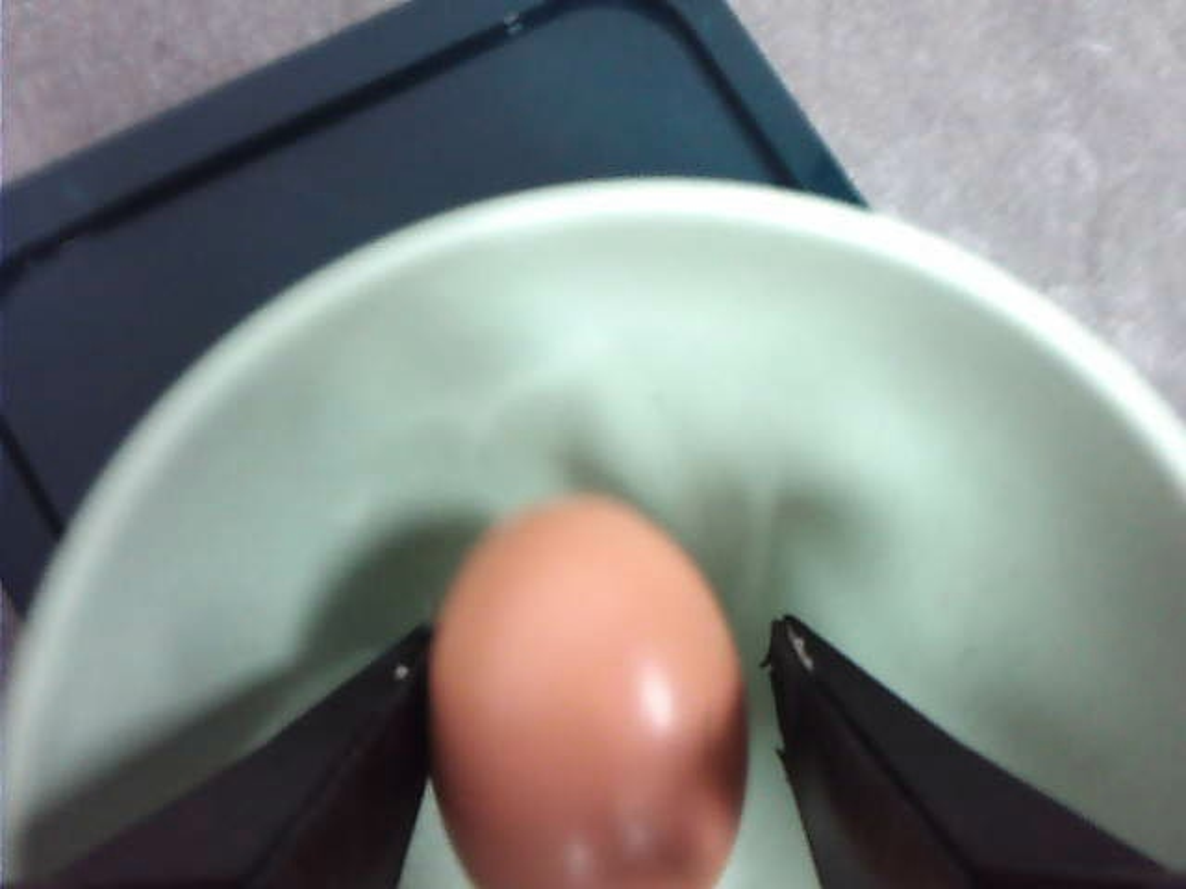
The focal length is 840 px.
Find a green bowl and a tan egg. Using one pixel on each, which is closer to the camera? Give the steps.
Green bowl: pixel (886, 445), depth ≈ 13.2 cm
Tan egg: pixel (586, 689), depth ≈ 9.5 cm
Depths: 9.5 < 13.2
Closer to the camera: tan egg
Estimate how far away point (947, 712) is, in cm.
13.4
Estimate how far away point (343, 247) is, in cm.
15.7
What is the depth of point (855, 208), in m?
0.169
